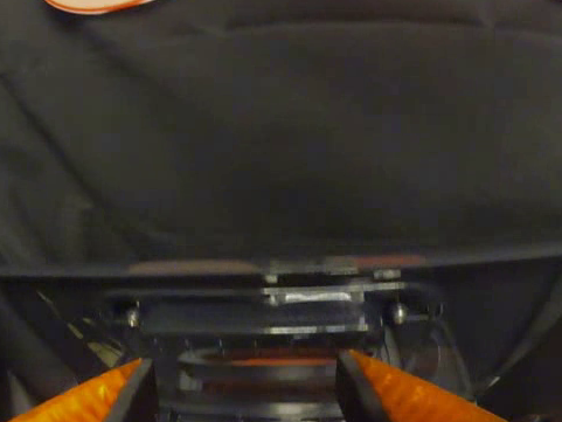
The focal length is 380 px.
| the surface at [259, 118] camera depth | 18 inches. |
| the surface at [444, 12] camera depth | 13 inches. |
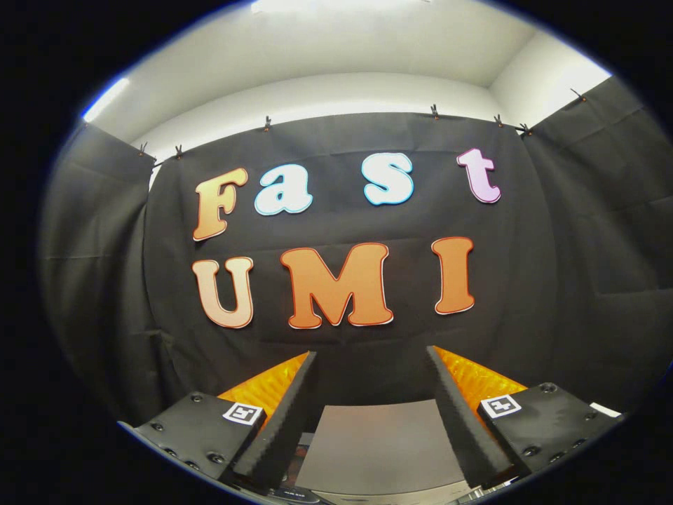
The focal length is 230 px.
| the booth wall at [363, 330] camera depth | 28 inches. |
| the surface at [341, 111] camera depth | 38 inches. |
